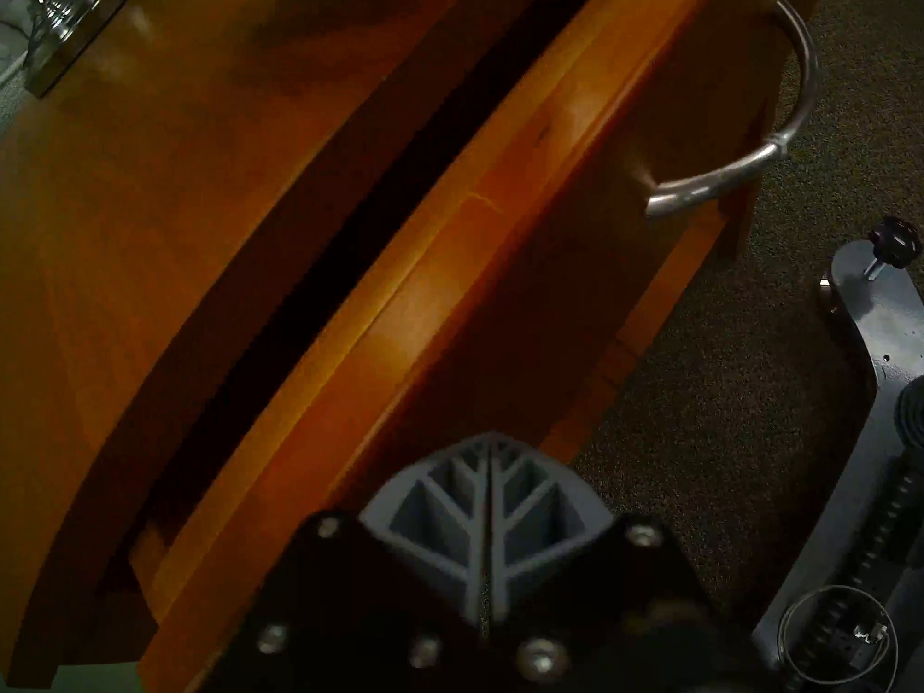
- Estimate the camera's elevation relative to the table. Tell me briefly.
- It's 5.2cm up.
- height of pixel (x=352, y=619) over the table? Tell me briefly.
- Its height is 0.0cm.
